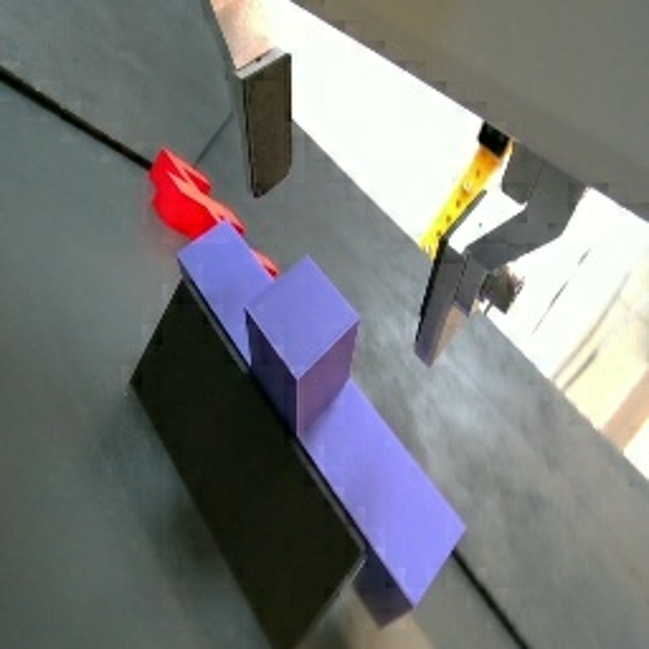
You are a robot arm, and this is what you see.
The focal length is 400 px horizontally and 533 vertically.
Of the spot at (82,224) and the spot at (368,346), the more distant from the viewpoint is the spot at (368,346).
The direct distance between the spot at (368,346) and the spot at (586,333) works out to 24.4 inches.
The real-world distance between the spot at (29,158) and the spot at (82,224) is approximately 2.2 inches.
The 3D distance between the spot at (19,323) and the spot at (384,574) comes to 6.6 inches.
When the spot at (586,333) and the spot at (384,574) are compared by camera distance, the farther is the spot at (586,333).
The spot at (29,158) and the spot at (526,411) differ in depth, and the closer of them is the spot at (29,158).
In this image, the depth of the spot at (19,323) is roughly 6.6 inches.
